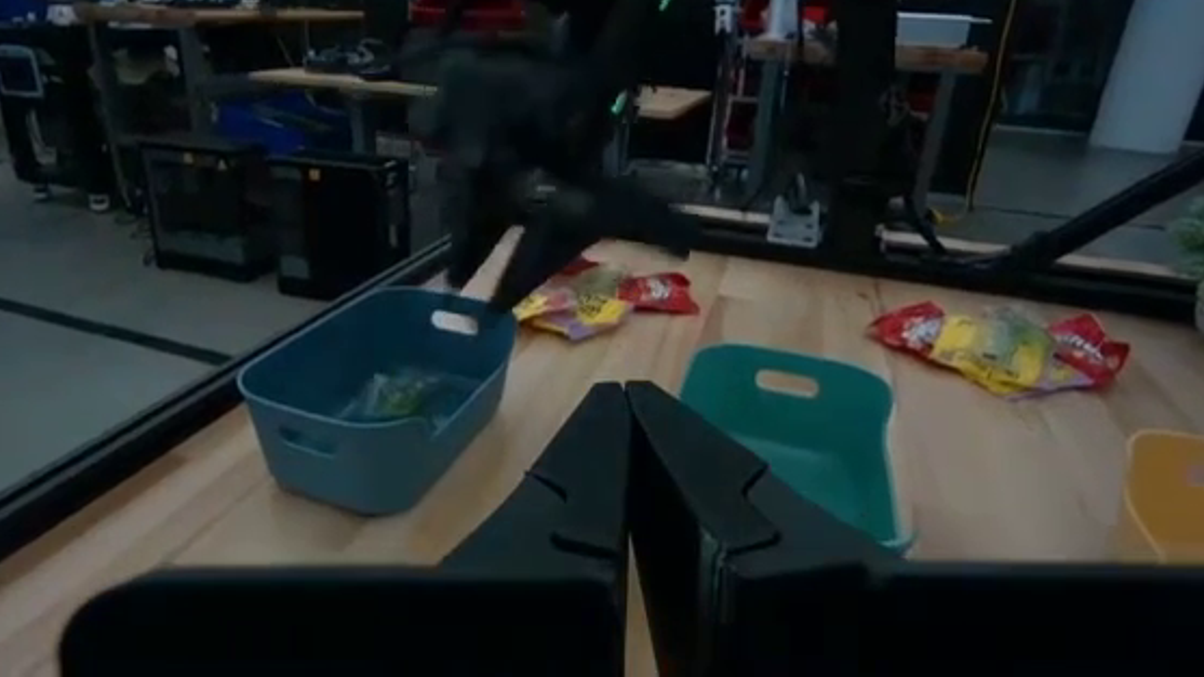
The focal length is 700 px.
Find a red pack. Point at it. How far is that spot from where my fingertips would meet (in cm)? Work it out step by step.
Where the fingertips would meet: at (616, 417), depth ≈ 11.0 cm
Red pack: at (656, 290), depth ≈ 62.3 cm
Ahead = object depth − fingertip depth = 62.3 − 11.0 = 51.3 cm
Right of the fingertips ≈ 8.2 cm
Down from the fingertips ≈ -2.3 cm
Distance = √(ahead² + right² + down²) = √(51.3² + 8.2² + (-2.3)²) = 52.0 cm
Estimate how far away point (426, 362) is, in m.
0.463
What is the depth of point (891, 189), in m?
0.660
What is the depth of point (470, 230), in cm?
39.6
